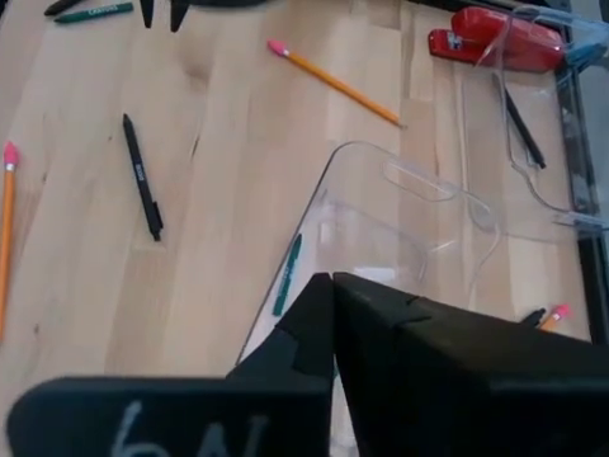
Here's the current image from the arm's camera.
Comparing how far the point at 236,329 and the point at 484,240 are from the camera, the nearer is the point at 236,329.
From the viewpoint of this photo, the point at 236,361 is 15.3 inches away.
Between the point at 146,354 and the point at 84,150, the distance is 8.5 inches.
